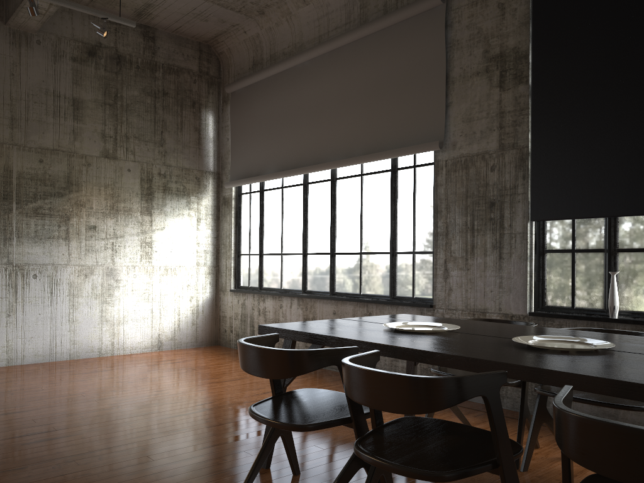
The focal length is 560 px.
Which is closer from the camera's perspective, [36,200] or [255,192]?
[36,200]

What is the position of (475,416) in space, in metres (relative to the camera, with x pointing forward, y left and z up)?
(5.34, -1.47, -1.51)

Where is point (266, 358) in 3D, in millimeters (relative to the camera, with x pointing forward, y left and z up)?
(3008, 300, -533)

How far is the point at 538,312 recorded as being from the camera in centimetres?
534

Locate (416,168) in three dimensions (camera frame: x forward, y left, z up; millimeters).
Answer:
(6686, -1128, 1087)

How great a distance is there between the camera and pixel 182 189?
30.7 ft

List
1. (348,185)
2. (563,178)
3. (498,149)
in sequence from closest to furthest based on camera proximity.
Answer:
(563,178)
(498,149)
(348,185)

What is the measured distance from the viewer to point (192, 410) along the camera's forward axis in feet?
17.9

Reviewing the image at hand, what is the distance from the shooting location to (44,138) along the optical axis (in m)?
7.96

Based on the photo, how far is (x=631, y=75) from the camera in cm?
481

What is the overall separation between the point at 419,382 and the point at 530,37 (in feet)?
14.9

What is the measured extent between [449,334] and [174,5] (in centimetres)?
702

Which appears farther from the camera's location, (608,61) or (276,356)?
(608,61)

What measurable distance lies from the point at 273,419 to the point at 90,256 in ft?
20.5

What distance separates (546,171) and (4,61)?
713cm

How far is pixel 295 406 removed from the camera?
3357 mm

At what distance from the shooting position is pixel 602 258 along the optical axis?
16.6ft

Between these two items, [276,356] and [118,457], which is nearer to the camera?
[276,356]

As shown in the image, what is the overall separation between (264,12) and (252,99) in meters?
1.32

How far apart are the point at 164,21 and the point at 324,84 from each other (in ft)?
10.0

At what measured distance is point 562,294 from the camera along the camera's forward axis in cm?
532

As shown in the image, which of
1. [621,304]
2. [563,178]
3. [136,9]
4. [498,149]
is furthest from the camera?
[136,9]

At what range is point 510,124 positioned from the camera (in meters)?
5.64
